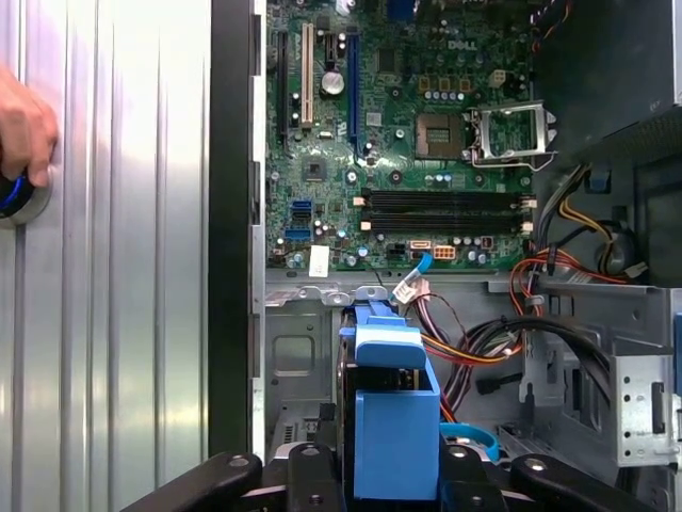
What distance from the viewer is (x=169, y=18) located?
0.381 m

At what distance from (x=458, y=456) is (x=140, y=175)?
361 millimetres

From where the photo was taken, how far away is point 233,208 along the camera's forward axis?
0.206 m

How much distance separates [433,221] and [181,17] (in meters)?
0.295

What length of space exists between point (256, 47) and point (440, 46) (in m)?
0.227

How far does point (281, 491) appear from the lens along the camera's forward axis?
0.100m

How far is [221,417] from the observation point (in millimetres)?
202

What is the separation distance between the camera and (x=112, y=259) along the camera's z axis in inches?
14.57

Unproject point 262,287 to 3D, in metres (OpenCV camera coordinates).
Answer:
(-0.040, 0.013, 0.212)

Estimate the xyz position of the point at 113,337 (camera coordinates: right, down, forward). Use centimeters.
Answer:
(-20.1, 6.7, 36.8)

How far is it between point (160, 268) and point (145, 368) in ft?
0.293

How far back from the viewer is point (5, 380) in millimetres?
358

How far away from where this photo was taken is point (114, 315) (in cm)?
36.9

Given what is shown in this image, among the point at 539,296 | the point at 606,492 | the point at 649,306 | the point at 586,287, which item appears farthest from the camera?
the point at 539,296

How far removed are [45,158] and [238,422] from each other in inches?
11.57

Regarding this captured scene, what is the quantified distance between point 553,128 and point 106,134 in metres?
0.395

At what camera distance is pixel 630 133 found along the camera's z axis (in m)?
0.292

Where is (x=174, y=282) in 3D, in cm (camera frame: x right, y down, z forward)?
(-14.9, 1.8, 37.4)

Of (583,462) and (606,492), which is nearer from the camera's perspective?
(606,492)

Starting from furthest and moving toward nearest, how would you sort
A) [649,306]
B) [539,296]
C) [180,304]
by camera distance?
[180,304] → [539,296] → [649,306]

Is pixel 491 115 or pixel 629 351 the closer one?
pixel 629 351

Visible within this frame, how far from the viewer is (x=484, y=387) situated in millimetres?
388

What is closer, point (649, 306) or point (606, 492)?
point (606, 492)
